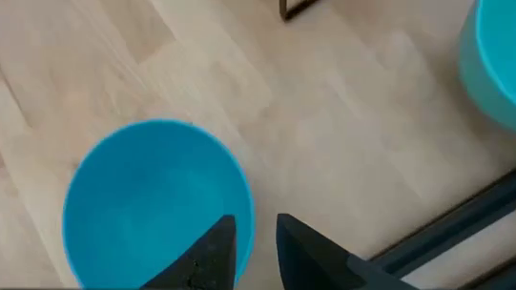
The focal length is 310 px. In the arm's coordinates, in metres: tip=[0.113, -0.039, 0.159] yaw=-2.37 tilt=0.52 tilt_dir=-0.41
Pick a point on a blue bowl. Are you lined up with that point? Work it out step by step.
Blue bowl: pixel (152, 199)
Where the gripper would land: (276, 217)
Offset right in the picture ≈ -0.115 m
Offset up in the picture ≈ 0.016 m
Picture right, in the arm's axes = (cos(yaw), sin(yaw)) = (cos(-2.37), sin(-2.37)) = (-0.717, -0.697)
Picture up, in the arm's axes = (-sin(yaw), cos(yaw)) = (0.697, -0.717)
Move = offset right * picture right + offset up * picture up = -0.115 * (-0.717, -0.697) + 0.016 * (0.697, -0.717) = (0.094, 0.069) m
New position = tip + move = (0.113, -0.039) + (0.094, 0.069) = (0.207, 0.030) m
Distance to move = sqrt(0.094^2 + 0.069^2) = 0.117 m
Lined up (within 0.02 m)? 0.117 >= 0.02, so no
